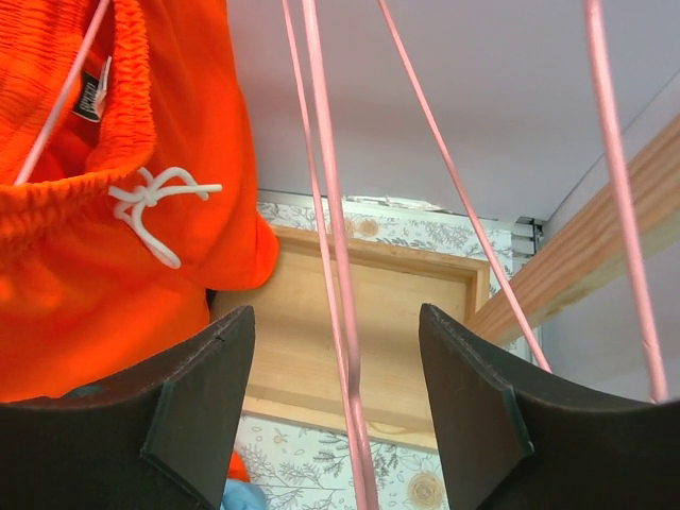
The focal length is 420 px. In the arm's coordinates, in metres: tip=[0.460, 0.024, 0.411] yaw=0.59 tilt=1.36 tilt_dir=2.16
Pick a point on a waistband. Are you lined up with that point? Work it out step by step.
Waistband: pixel (40, 31)
Spot straight below the gripper: (335, 425)
Offset right in the picture ≈ -0.177 m
Offset up in the picture ≈ 0.180 m
Picture right, in the arm's axes = (cos(yaw), sin(yaw)) = (cos(0.59), sin(0.59)) = (0.831, 0.556)
Picture up, in the arm's axes = (-sin(yaw), cos(yaw)) = (-0.556, 0.831)
Move = offset right × picture right + offset up × picture up = -0.177 × (0.831, 0.556) + 0.180 × (-0.556, 0.831) = (-0.247, 0.051) m
New position = tip + move = (0.460, 0.024) + (-0.247, 0.051) = (0.213, 0.075) m
Length of the move = √((-0.247)² + 0.051²) = 0.252 m
Lined up (within 0.02 m)? 0.252 ≥ 0.02, so no
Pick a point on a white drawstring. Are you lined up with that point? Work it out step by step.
White drawstring: pixel (147, 196)
Spot straight below the gripper: (335, 425)
Offset right in the picture ≈ -0.128 m
Offset up in the picture ≈ 0.113 m
Picture right, in the arm's axes = (cos(yaw), sin(yaw)) = (cos(0.59), sin(0.59)) = (0.831, 0.556)
Picture up, in the arm's axes = (-sin(yaw), cos(yaw)) = (-0.556, 0.831)
Move = offset right × picture right + offset up × picture up = -0.128 × (0.831, 0.556) + 0.113 × (-0.556, 0.831) = (-0.169, 0.023) m
New position = tip + move = (0.460, 0.024) + (-0.169, 0.023) = (0.291, 0.047) m
Length of the move = √((-0.169)² + 0.023²) = 0.171 m
Lined up (within 0.02 m)? 0.171 ≥ 0.02, so no
